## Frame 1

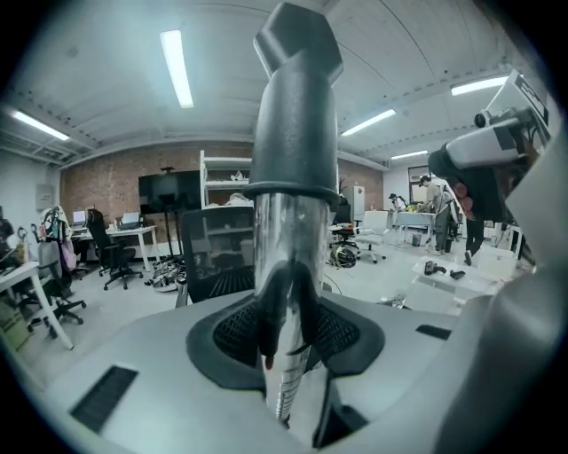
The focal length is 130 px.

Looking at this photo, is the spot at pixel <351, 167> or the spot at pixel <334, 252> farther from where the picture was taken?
spot at pixel <351, 167>
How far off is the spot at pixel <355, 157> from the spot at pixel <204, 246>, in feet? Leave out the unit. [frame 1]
16.9
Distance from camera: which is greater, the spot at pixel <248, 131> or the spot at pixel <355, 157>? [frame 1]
spot at pixel <355, 157>
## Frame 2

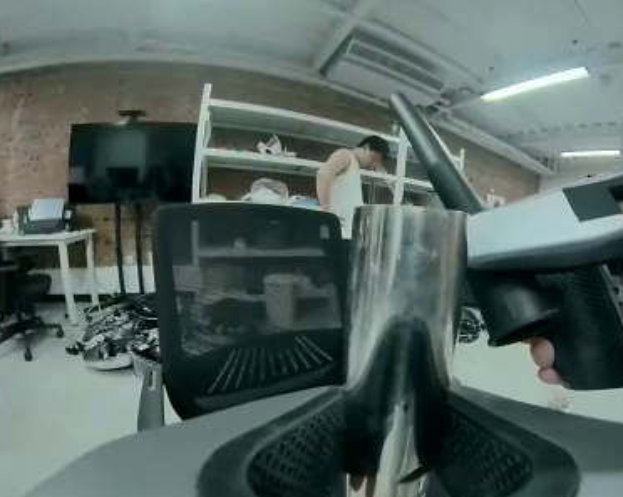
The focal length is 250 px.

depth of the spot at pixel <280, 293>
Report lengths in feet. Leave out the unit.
2.2
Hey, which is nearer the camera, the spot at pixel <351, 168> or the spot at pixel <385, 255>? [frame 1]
spot at pixel <385, 255>
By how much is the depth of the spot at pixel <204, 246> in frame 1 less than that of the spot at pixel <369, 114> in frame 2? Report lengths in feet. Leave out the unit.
8.9
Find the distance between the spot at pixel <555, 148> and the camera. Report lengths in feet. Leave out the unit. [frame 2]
12.3
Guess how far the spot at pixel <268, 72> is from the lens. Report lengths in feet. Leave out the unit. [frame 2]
9.4
